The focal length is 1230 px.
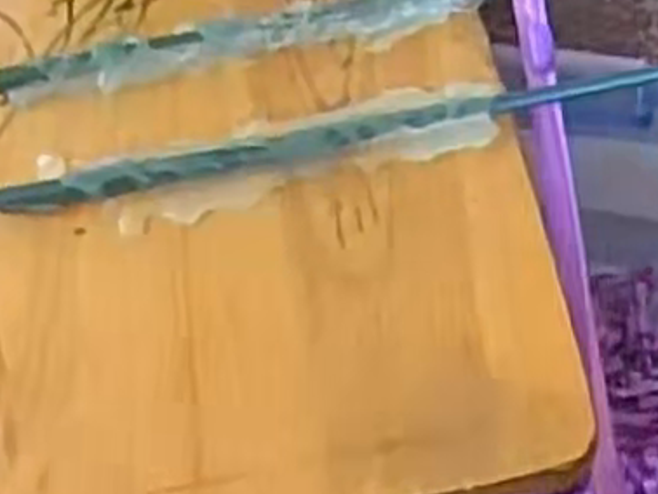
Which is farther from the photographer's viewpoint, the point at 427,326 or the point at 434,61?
the point at 434,61

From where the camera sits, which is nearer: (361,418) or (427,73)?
(361,418)

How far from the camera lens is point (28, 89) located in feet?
1.30

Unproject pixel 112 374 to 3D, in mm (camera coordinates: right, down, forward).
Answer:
(-59, 35, 341)

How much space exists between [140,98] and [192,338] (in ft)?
0.29

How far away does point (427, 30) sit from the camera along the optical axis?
0.39 meters

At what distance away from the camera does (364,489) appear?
0.31 metres

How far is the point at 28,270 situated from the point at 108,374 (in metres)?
0.04

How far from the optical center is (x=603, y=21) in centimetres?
133.3

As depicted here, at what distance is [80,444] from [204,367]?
1.50 inches

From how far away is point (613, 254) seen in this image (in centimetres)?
110.6

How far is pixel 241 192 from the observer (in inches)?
14.31

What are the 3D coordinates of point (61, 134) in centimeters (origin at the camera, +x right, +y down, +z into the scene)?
(-8.2, -3.4, 38.8)

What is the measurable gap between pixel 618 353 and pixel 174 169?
0.77m

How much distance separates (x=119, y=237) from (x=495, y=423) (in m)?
0.13

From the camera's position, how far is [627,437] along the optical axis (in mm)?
982

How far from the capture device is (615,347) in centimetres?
107.0

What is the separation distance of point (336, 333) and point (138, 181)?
0.260 ft

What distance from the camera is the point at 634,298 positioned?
1098mm

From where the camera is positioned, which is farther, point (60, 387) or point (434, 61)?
point (434, 61)

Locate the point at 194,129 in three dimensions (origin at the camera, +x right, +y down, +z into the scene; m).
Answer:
(-0.041, -0.036, 0.385)
